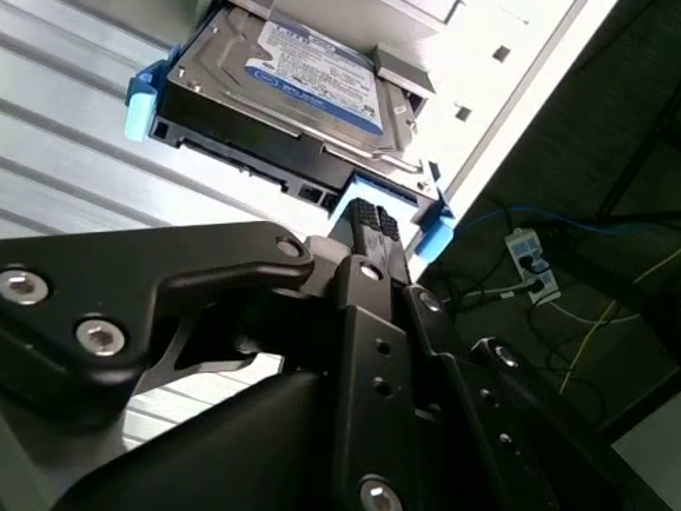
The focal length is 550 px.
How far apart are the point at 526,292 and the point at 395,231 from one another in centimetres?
134.9

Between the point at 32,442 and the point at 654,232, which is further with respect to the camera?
the point at 654,232

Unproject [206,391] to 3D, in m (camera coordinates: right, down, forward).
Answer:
(-0.117, 0.119, 0.472)

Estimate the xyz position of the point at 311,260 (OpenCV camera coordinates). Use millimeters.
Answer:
(-6, 1, 119)

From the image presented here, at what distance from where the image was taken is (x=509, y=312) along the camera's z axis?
4.808 ft

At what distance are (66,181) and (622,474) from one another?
36.3cm

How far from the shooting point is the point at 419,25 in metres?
0.303

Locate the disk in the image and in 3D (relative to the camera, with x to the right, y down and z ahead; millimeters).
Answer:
(294, 76), at (-19, -72, 223)

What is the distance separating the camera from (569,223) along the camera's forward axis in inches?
51.19

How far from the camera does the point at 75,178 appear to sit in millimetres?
360

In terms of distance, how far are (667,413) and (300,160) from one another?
178.5 cm

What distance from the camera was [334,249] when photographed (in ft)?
0.463

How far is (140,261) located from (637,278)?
153.0 cm

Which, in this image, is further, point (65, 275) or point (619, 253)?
point (619, 253)

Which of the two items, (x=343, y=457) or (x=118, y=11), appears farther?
(x=118, y=11)

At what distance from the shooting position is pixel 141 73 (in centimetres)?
17.4

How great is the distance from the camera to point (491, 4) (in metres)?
0.299

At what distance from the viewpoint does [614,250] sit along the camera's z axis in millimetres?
1350
